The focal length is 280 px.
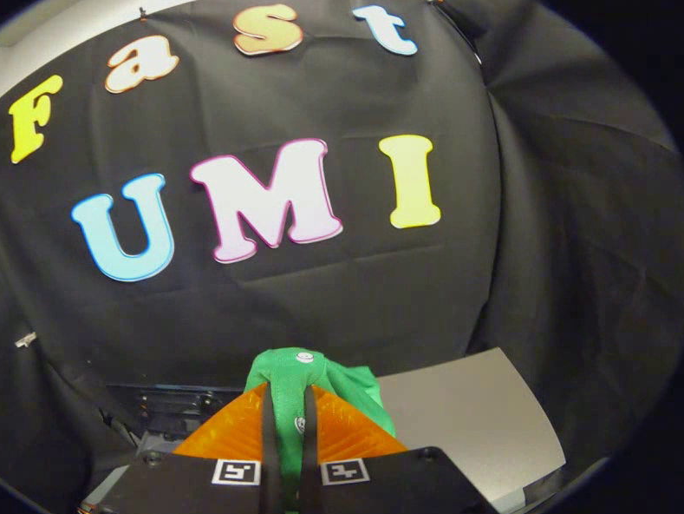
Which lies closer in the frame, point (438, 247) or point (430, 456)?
point (430, 456)

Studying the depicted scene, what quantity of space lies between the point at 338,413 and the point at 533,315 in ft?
3.014

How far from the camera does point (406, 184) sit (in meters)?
0.759

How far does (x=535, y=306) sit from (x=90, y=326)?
148.0 cm

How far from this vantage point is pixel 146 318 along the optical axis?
705mm

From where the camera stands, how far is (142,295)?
0.682m

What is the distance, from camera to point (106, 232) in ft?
1.963

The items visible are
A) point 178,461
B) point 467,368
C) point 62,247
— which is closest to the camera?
point 178,461

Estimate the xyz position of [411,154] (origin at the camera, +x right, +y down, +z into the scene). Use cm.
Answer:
(20.3, -32.2, 73.2)

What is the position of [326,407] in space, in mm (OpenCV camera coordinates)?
(-4, 78, 112)

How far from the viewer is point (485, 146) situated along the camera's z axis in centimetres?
73.8

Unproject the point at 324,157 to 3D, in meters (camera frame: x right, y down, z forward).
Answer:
(-0.037, -0.295, 0.695)

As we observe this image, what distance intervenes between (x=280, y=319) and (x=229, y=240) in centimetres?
30.6

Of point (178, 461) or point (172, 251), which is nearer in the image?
point (178, 461)

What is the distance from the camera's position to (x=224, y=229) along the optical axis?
2.276 feet

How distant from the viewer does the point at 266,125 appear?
633 millimetres

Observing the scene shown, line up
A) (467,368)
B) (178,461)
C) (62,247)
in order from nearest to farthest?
(178,461), (467,368), (62,247)

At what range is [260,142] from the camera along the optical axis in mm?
646

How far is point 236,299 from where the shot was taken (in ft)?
2.487

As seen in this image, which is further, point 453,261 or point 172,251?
point 453,261

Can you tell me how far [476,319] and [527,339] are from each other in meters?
0.231

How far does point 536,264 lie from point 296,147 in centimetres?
79.1

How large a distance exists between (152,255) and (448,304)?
94.7 centimetres
